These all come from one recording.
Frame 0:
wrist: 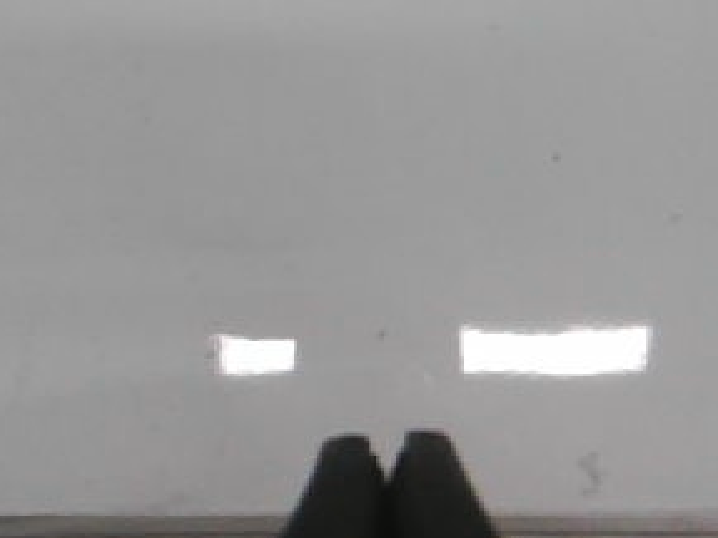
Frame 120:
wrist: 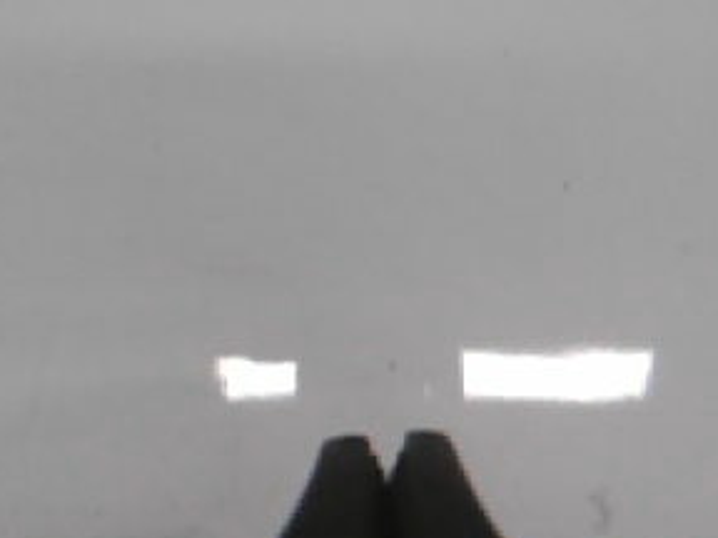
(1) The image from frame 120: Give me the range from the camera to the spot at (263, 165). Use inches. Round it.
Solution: 7 in.
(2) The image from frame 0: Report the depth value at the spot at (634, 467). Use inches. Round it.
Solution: 6 in.
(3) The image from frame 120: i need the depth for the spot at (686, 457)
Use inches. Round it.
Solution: 6 in.
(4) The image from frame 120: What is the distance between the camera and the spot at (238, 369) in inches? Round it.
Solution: 6 in.
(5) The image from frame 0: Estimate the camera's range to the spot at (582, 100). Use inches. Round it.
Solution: 6 in.
